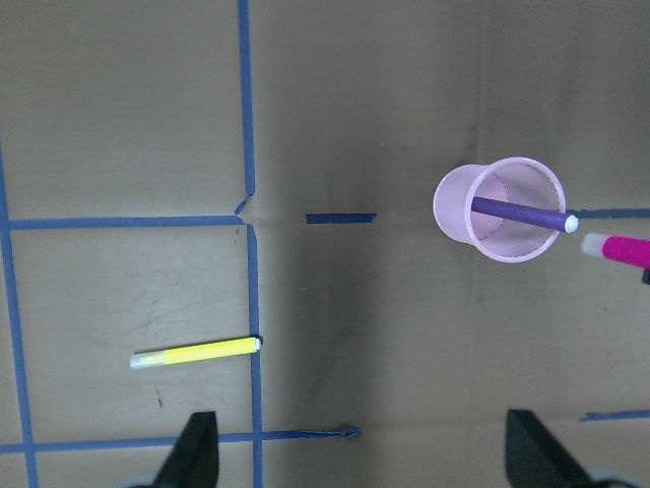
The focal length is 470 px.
wrist frame vert delta from the gripper's centerline to the pink pen at pixel (x=624, y=249) = up 4.0 centimeters
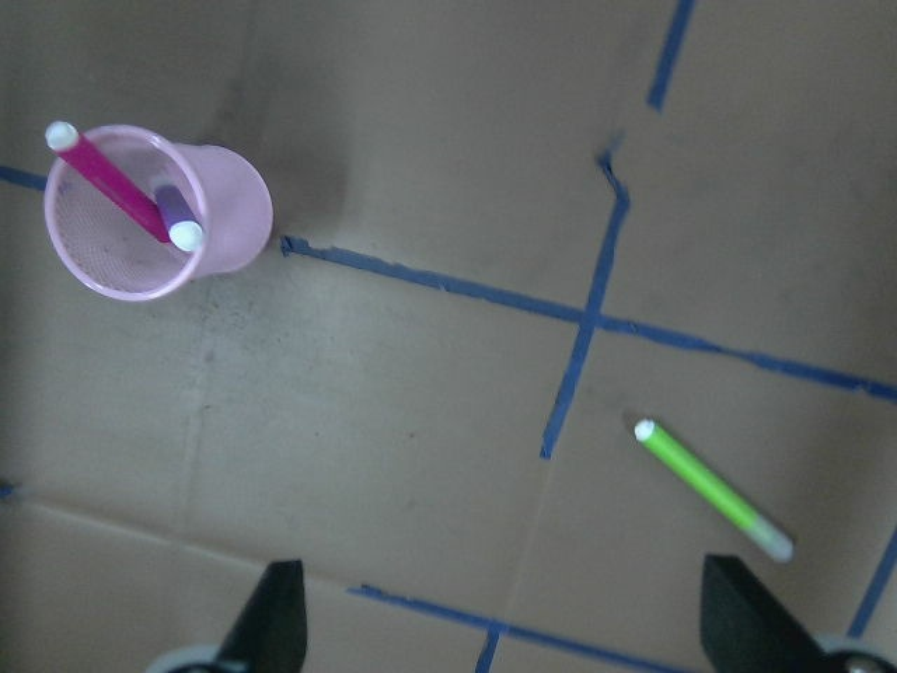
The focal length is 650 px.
wrist frame vert delta from the gripper's centerline to the pink pen at pixel (x=73, y=147) = up 13.5 centimeters
